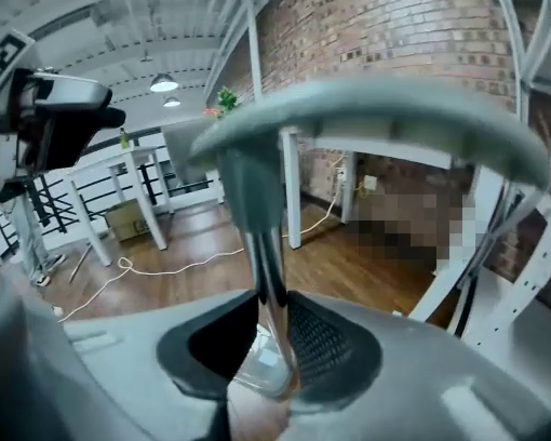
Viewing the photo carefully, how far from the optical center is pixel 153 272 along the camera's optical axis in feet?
2.942

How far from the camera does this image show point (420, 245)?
0.778 m

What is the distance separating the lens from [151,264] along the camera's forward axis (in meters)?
0.972

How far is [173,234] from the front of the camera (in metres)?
1.297

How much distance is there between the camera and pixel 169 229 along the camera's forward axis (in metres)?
1.360

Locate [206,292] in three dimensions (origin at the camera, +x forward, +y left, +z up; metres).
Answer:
(0.782, 0.353, -0.376)

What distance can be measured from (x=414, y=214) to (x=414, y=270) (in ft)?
1.040

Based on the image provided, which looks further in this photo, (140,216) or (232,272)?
(140,216)

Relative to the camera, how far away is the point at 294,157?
0.753 meters

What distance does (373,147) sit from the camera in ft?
1.405

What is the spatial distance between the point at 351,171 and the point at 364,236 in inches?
18.09

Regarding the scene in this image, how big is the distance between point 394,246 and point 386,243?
0.198 feet

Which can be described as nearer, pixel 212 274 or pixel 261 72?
pixel 212 274

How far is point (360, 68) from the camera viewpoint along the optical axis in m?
0.703

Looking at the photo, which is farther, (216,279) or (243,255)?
(243,255)

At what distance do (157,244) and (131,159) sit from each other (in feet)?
2.310

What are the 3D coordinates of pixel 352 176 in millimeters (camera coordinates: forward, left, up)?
(1037, -530, 295)
